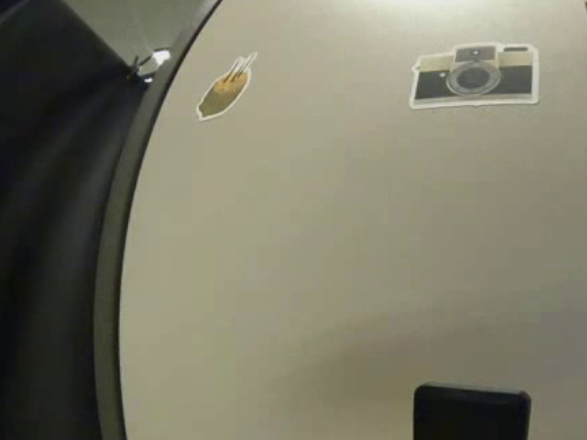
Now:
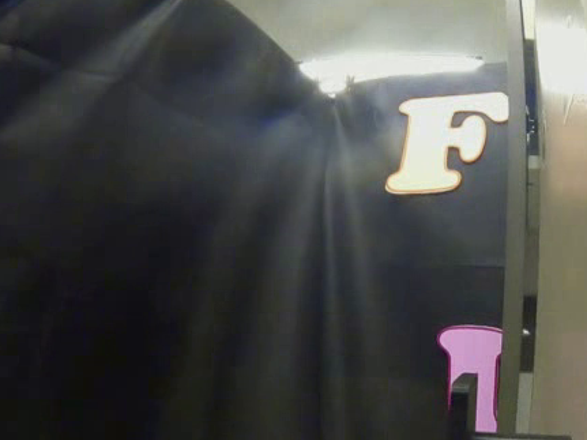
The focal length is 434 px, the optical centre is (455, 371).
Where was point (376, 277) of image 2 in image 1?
hidden
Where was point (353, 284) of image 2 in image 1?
hidden
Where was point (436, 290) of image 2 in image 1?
hidden
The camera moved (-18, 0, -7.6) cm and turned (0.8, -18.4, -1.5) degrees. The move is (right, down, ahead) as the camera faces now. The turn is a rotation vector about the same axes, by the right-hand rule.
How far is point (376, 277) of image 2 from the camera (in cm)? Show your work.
In image 1: hidden, so can't triangulate
Depth by eye ≈ 94.9 cm
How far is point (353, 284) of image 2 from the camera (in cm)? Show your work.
In image 1: hidden, so can't triangulate
Depth by eye ≈ 95.2 cm
